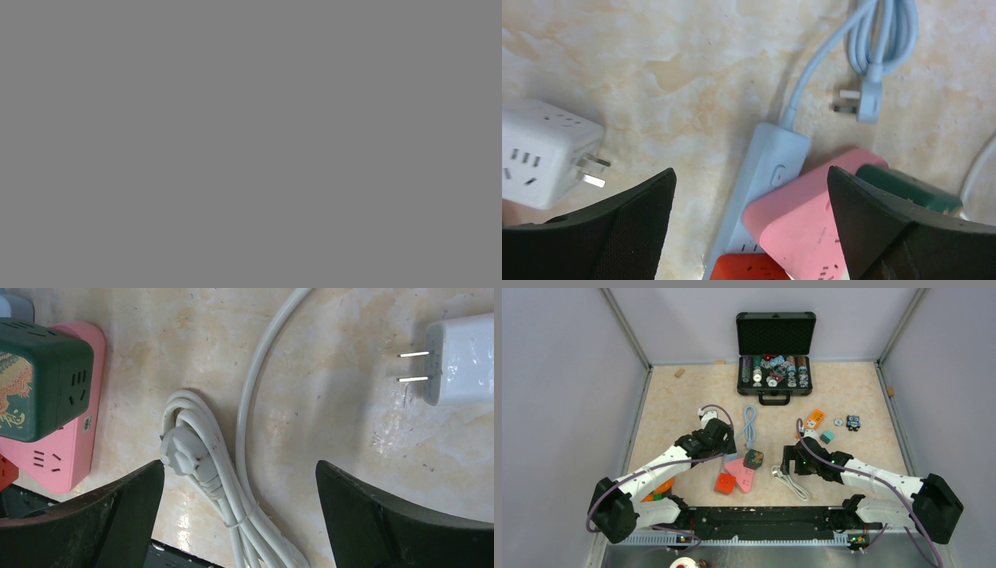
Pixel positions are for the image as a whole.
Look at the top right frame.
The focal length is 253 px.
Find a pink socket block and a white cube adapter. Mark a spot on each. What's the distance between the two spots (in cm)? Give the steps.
Pink socket block: pixel (813, 217), depth ~ 19.9 cm
White cube adapter: pixel (542, 150), depth ~ 15.7 cm
Gap across the image ~ 19.0 cm
Depth gap = 19.9 - 15.7 = 4.2 cm
Total distance = sqrt(gap across the image**2 + depth gap**2) = sqrt(19.0**2 + 4.2**2) = 19.5 cm
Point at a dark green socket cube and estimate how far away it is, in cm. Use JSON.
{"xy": [913, 188], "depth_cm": 16.8}
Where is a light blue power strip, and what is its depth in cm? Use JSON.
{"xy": [765, 182], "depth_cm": 20.5}
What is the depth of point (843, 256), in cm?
23.6
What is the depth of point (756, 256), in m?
0.221
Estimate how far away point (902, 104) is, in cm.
24.3
